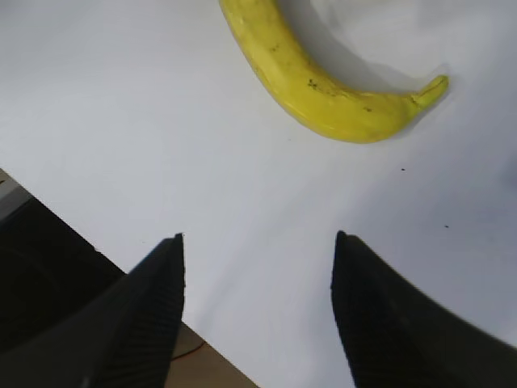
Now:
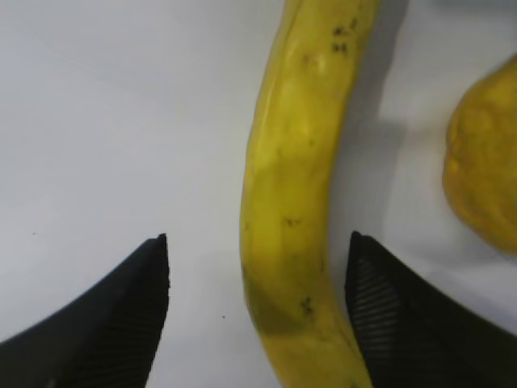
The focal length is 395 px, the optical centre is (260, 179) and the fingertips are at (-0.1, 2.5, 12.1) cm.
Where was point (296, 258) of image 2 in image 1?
[290, 64]
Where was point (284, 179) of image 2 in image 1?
[256, 30]
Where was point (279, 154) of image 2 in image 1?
[245, 21]
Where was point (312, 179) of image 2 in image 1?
[270, 21]
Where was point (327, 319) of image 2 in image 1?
[329, 85]
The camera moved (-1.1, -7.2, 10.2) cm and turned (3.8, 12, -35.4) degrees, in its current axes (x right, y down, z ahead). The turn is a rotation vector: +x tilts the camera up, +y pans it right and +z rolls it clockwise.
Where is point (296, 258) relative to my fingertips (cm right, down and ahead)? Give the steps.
In image 1: (290, 64)
Lens distortion: small
Without the rotation = (290, 64) rotated by (-3.8, -12, 35.4) degrees = (264, 105)
Parallax in y = 105 - 258 = -153 px
Pixels from centre = 105 - 179 = -74 px
Depth = (focal length * move down - pixels from centre * move ahead) / parallax = (395 * (-7.2) - (-74) * 10.2) / (-153) = (-2844 - (-754.8)) / (-153) = -2089.2 / (-153) = 13.7 cm
Right of the camera = (x - centre x) * depth / focal length = (296 - 260) * 13.7 / 395 = 1.2 cm
Down from the camera = (y - centre y) * depth / focal length = (258 - 179) * 13.7 / 395 = 2.7 cm
Offset = (right, down, depth) - fingertips = (1.2, 2.7, 13.7) - (-0.1, 2.5, 12.1) = (1.3, 0.2, 1.6) cm
Is that point where the fingertips would close? maybe
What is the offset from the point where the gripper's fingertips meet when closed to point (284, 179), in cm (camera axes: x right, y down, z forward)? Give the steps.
In image 1: (256, 30)
Lens distortion: small
Without the rotation = (256, 30) rotated by (-3.8, -12, 35.4) degrees = (257, 58)
Parallax in y = 58 - 179 = -121 px
Pixels from centre = 58 - 179 = -121 px
Depth = (focal length * move down - pixels from centre * move ahead) / parallax = (395 * (-7.2) - (-121) * 10.2) / (-121) = (-2844 - (-1234.2)) / (-121) = -1609.8 / (-121) = 13.3 cm
Right of the camera = (x - centre x) * depth / focal length = (284 - 260) * 13.3 / 395 = 0.8 cm
Down from the camera = (y - centre y) * depth / focal length = (179 - 179) * 13.3 / 395 = 0.0 cm
Offset = (right, down, depth) - fingertips = (0.8, 0.0, 13.3) - (-0.1, 2.5, 12.1) = (0.9, -2.5, 1.2) cm
Is that point where the fingertips would close? no
